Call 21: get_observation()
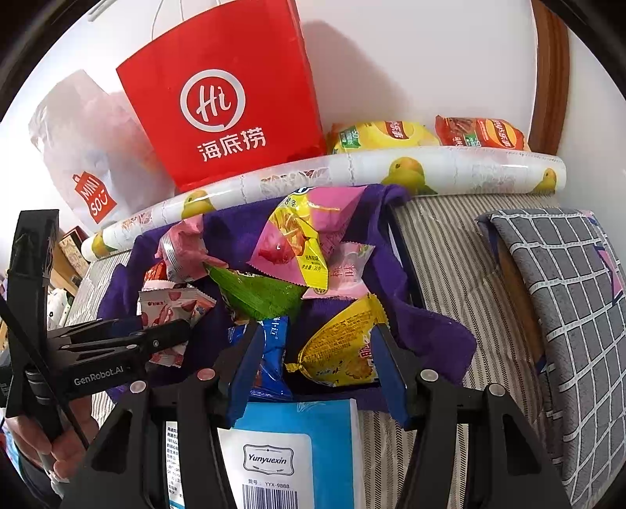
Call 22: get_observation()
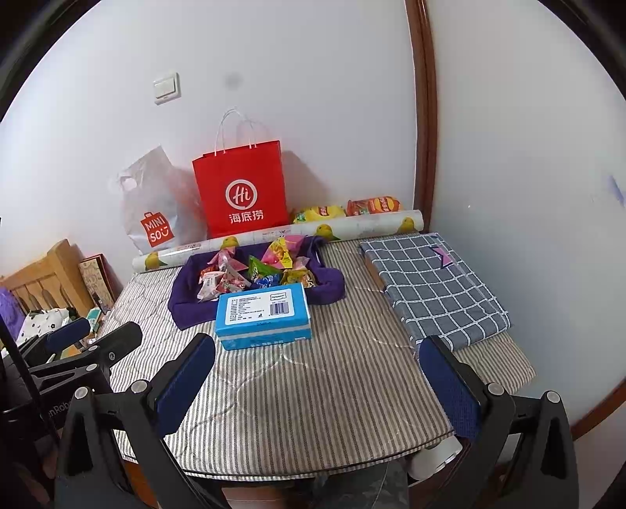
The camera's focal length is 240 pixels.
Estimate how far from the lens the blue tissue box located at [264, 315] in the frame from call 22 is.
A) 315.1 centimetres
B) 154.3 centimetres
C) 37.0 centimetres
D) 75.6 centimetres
C
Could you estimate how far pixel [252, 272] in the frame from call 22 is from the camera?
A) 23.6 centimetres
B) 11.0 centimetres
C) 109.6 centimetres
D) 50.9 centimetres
D
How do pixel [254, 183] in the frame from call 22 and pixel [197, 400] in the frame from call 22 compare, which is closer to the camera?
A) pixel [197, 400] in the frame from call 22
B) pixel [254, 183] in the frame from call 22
A
